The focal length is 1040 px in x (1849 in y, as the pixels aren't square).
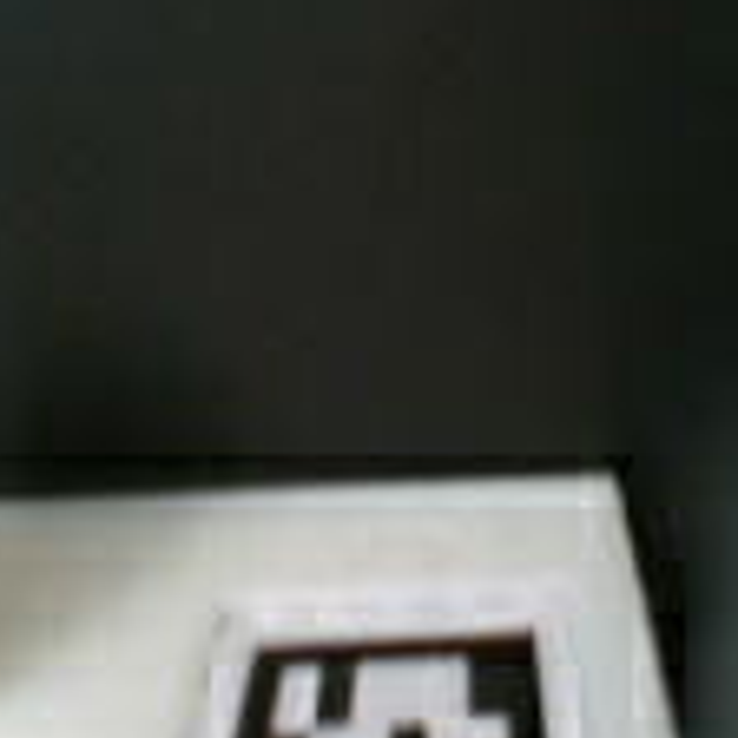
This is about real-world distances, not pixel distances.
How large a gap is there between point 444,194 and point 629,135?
0.049 ft

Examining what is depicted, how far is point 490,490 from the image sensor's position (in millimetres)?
87

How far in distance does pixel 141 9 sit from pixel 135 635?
2.7 centimetres

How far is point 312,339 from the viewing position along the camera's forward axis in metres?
0.087

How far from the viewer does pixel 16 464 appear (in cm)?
9.1

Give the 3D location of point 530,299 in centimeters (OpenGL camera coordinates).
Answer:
(1.3, 0.3, -8.4)

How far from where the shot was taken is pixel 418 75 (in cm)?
8.2

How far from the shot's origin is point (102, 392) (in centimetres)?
8.9

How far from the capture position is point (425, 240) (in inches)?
3.32

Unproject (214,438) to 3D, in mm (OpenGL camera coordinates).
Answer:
(-13, -3, -89)

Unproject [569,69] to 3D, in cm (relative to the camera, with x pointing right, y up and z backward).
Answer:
(1.6, 1.3, -8.1)

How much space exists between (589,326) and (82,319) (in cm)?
4.1

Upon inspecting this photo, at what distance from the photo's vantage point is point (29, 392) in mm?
90

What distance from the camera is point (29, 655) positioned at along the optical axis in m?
0.075

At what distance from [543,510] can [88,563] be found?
0.116ft

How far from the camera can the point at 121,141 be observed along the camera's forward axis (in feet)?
0.278

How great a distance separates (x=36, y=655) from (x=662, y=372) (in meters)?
0.049
